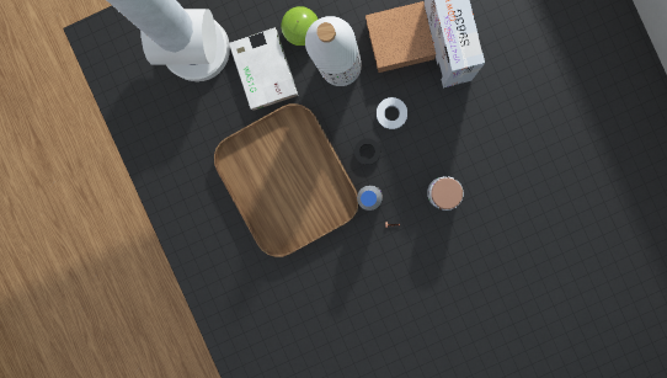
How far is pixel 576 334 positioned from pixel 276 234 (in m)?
0.658

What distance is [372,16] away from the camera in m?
1.347

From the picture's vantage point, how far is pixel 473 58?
1182mm

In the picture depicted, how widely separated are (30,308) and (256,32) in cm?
133.2

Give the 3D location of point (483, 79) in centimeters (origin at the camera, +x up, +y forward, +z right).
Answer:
(22.8, 138.4, 31.1)

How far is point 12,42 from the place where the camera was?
7.283 feet

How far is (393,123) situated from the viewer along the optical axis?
1382mm

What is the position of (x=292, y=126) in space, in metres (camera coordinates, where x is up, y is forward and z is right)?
(0.131, 1.417, -0.085)

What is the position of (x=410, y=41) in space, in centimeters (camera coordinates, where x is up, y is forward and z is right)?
(29.6, 134.1, 15.4)

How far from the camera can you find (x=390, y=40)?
1.345 meters

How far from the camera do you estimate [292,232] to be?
141.8 cm

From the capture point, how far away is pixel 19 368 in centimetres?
222.5

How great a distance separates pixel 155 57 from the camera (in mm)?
1296

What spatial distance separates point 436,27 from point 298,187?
431mm

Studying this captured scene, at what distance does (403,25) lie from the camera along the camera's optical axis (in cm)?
134.2
